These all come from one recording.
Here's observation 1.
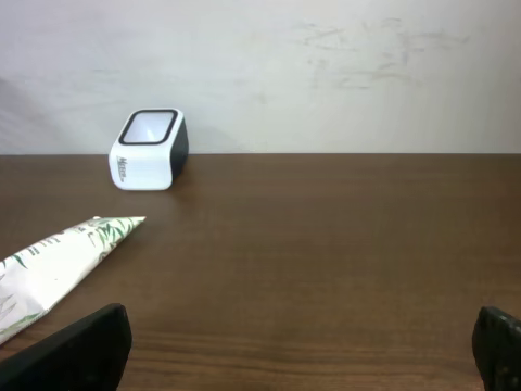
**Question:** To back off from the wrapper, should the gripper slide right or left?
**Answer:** Right

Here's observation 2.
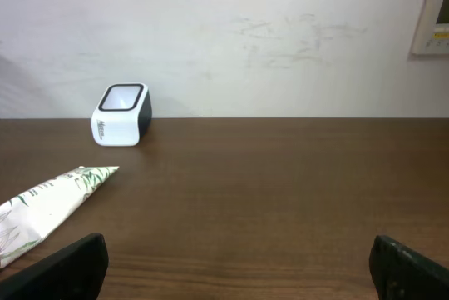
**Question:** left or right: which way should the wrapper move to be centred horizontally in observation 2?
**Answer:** Right

